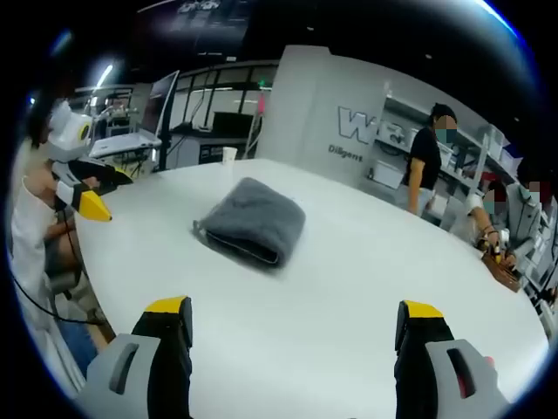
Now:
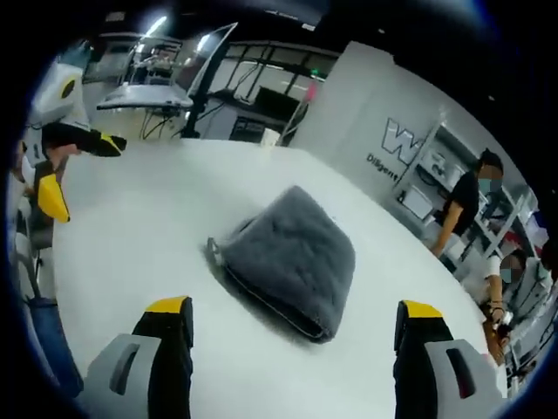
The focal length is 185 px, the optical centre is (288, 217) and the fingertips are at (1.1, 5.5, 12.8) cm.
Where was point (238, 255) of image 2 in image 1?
[213, 223]
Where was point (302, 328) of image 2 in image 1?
[263, 257]
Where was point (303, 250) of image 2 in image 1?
[256, 210]
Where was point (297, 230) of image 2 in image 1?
[249, 201]
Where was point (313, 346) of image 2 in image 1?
[275, 271]
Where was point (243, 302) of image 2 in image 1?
[223, 253]
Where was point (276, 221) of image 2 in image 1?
[235, 200]
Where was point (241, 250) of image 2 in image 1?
[214, 220]
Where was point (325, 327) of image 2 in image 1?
[278, 251]
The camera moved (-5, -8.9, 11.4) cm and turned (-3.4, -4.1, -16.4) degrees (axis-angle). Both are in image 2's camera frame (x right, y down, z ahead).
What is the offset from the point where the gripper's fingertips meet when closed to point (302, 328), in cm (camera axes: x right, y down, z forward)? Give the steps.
In image 1: (263, 257)
Lens distortion: too large to triangulate
Estimated depth: about 18.2 cm
Right of the camera: about 1.5 cm
Down from the camera: about 12.6 cm
Offset = (right, down, depth) - fingertips = (1.5, 12.6, 18.2) - (1.1, 5.5, 12.8) = (0.4, 7.1, 5.4) cm
Between the fingers? no
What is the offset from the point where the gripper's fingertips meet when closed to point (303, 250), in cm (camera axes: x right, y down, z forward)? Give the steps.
In image 1: (256, 210)
Lens distortion: small
With the camera's turn undone = (256, 210) rotated by (3.4, 4.1, 16.4) degrees = (274, 192)
Disparity in y = 192 - 250 = -58 px
Pixels from centre = 192 - 217 = -25 px
Depth = (focal length * move down - pixels from centre * move ahead) / disparity = (185 * (-8.9) - (-25) * 11.4) / (-58) = (-1646.5 - (-285)) / (-58) = -1361.5 / (-58) = 23.5 cm
Right of the camera = (x - centre x) * depth / focal length = (303 - 288) * 23.5 / 185 = 1.9 cm
Down from the camera = (y - centre y) * depth / focal length = (250 - 217) * 23.5 / 185 = 4.2 cm
Offset = (right, down, depth) - fingertips = (1.9, 4.2, 23.5) - (1.1, 5.5, 12.8) = (0.8, -1.3, 10.7) cm
Between the fingers? no
